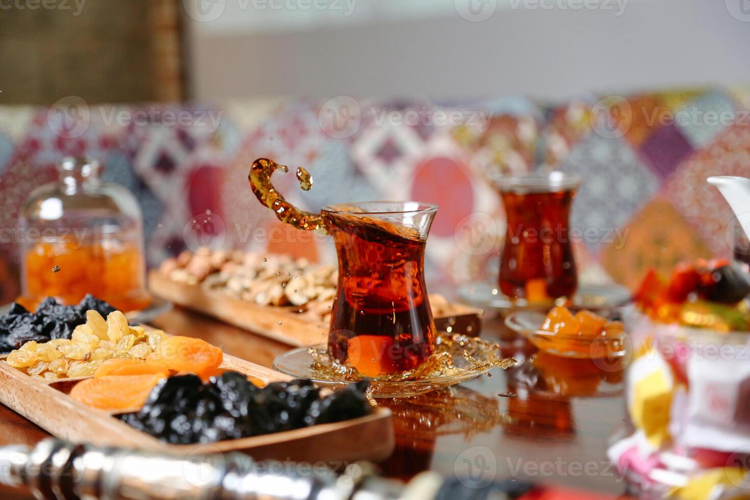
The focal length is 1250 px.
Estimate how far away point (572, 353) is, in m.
0.772
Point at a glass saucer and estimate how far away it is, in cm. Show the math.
Pixel: (438, 374)
Edge pixels: (274, 367), (515, 363)
Size in pixels = √((515 − 274)² + (367 − 363)²) = 241 px
True size ≈ 13.7 cm
Depth = focal length × true size / size in pixels = 1250 × 13.7 / 241 = 71.1 cm
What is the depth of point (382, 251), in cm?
69.7
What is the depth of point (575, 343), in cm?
76.5
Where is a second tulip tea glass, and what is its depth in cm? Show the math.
Pixel: (539, 237)
Edge pixels: (535, 301), (540, 172)
Size in pixels = √((540 − 535)² + (301 − 172)²) = 129 px
True size ≈ 9.2 cm
Depth = focal length × true size / size in pixels = 1250 × 9.2 / 129 = 89.1 cm
